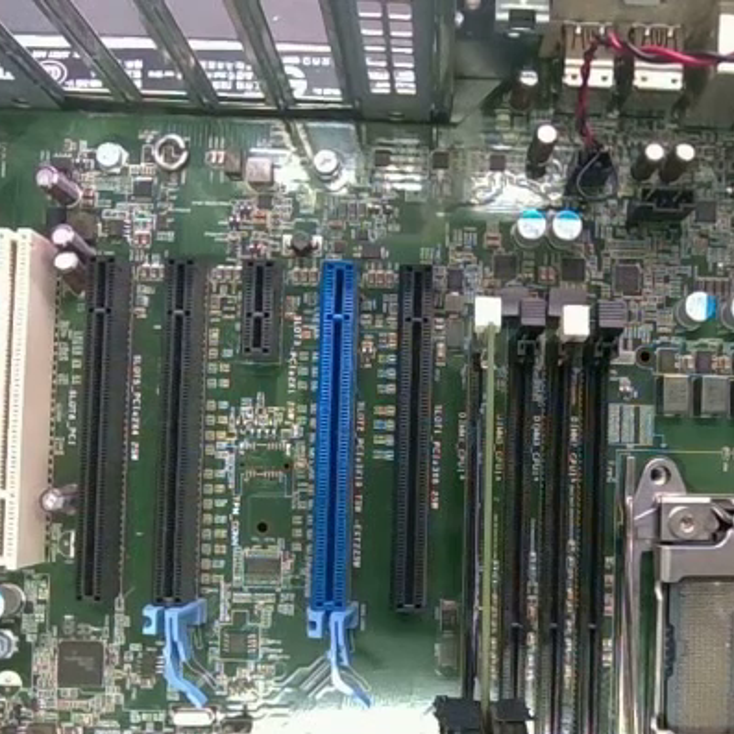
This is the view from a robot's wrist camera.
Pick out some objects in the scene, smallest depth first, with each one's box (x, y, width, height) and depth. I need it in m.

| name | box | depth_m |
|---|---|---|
| black PCIe slot | [153, 261, 54, 344] | 0.189 |
| cylindrical capacitor | [630, 142, 37, 39] | 0.189 |
| black PCIe slot | [76, 257, 57, 346] | 0.190 |
| cylindrical capacitor | [35, 165, 48, 42] | 0.190 |
| cylindrical capacitor | [658, 142, 39, 41] | 0.190 |
| black RAM slot | [240, 261, 45, 103] | 0.190 |
| cylindrical capacitor | [512, 209, 37, 41] | 0.192 |
| cylindrical capacitor | [675, 290, 41, 41] | 0.194 |
| black PCIe slot | [392, 266, 42, 346] | 0.194 |

